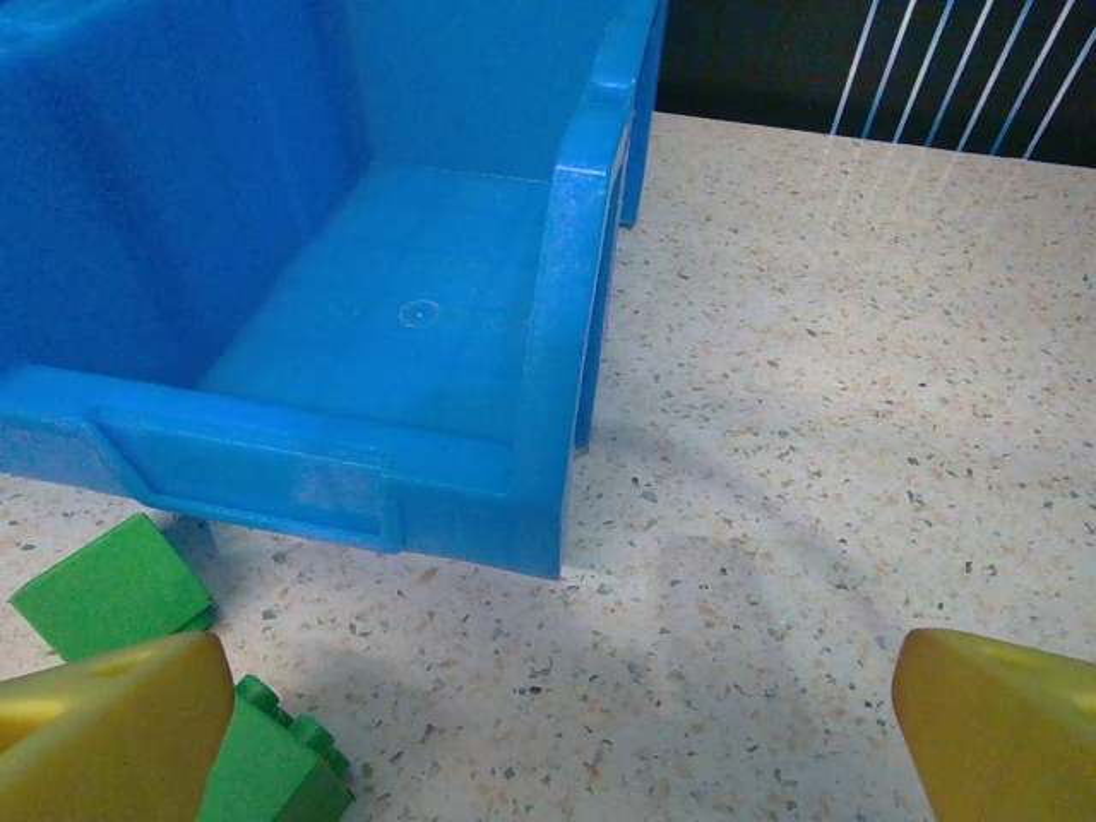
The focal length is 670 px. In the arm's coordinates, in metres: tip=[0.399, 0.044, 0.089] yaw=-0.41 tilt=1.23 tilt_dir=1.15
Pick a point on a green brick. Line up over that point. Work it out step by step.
Green brick: at (124, 591)
Where the gripper would land: (546, 816)
Gap right in the image ≈ -0.102 m
Gap up in the image ≈ 0.042 m
Image right, in the arm's axes = (cos(yaw), sin(yaw)) = (cos(-0.41), sin(-0.41)) = (0.917, -0.399)
Image up, in the arm's axes = (-sin(yaw), cos(yaw)) = (0.399, 0.917)
Move = gap right * image right + gap up * image up = -0.102 * (0.917, -0.399) + 0.042 * (0.399, 0.917) = (-0.077, 0.079) m
New position = tip + move = (0.399, 0.044) + (-0.077, 0.079) = (0.322, 0.123) m
Length of the move = sqrt((-0.077)^2 + 0.079^2) = 0.110 m
Lined up before the move (within 0.02 m)? 0.110 >= 0.02, so no
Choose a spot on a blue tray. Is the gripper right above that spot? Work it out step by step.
Blue tray: at (310, 232)
Where the gripper would land: (546, 816)
Gap right in the image ≈ -0.105 m
Gap up in the image ≈ 0.222 m
Image right, in the arm's axes = (cos(yaw), sin(yaw)) = (cos(-0.41), sin(-0.41)) = (0.917, -0.399)
Image up, in the arm's axes = (-sin(yaw), cos(yaw)) = (0.399, 0.917)
Move = gap right * image right + gap up * image up = -0.105 * (0.917, -0.399) + 0.222 * (0.399, 0.917) = (-0.008, 0.245) m
New position = tip + move = (0.399, 0.044) + (-0.008, 0.245) = (0.391, 0.289) m
Length of the move = sqrt((-0.008)^2 + 0.245^2) = 0.245 m
Lined up (within 0.02 m)? 0.245 >= 0.02, so no
